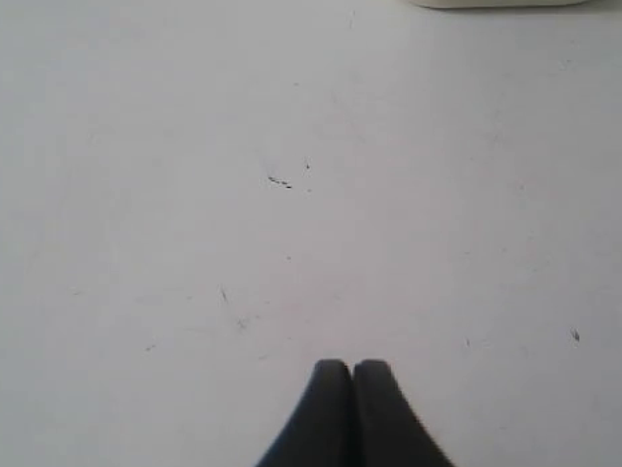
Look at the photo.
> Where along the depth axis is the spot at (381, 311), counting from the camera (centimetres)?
It's 25.7 centimetres away.
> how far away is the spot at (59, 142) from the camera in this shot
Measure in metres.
Roughly 0.349 metres from the viewpoint.
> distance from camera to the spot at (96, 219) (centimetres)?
30.7 centimetres.
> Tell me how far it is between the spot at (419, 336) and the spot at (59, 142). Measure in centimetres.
~21.7 centimetres
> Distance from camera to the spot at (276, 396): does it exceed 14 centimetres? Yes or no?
yes
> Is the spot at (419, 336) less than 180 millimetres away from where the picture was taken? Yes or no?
no
